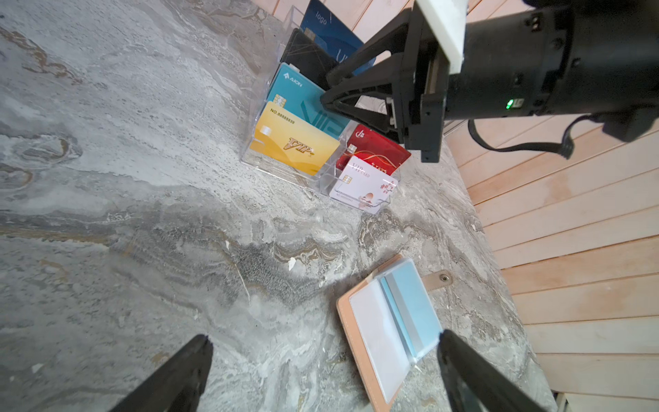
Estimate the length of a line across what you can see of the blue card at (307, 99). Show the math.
Real span ≈ 8.2 cm
Edge pixels: (274, 80), (348, 122)
Span in the image = sqrt((348 - 274)^2 + (122 - 80)^2) = 85 px
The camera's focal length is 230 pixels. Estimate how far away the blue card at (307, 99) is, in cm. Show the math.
Depth = focal length * real span / span in the image = 230 * 8.2 / 85 = 22.2 cm
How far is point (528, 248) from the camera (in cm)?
61.6
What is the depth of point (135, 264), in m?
0.153
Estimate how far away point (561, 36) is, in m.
0.128
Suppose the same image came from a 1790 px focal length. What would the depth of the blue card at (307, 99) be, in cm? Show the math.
Depth = focal length * real span / span in the image = 1790 * 8.2 / 85 = 172.7 cm
